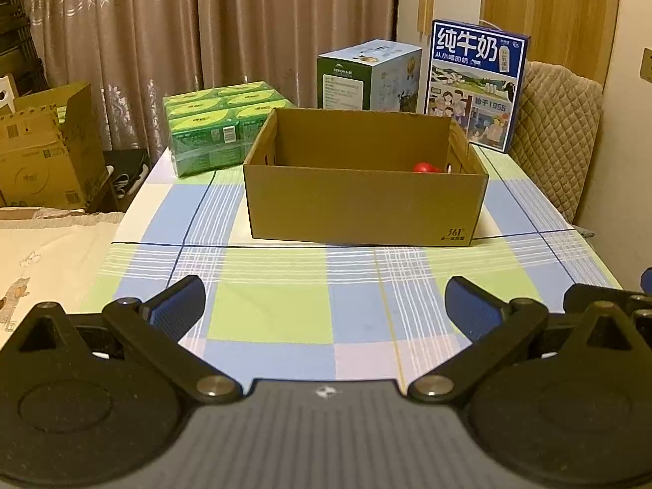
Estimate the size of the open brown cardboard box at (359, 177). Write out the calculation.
Physical span ≈ 33.1 cm
Edge pixels: (244, 174), (487, 182)
Span in pixels = √((487 − 244)² + (182 − 174)²) = 243 px
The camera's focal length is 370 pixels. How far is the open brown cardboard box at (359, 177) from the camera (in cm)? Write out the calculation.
Depth = focal length × physical span / span in pixels = 370 × 33.1 / 243 = 50.4 cm
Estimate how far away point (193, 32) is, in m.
1.49
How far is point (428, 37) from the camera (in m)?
1.18
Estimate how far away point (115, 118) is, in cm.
168.0
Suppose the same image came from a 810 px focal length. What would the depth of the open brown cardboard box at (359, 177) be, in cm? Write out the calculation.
Depth = focal length × physical span / span in pixels = 810 × 33.1 / 243 = 110.3 cm
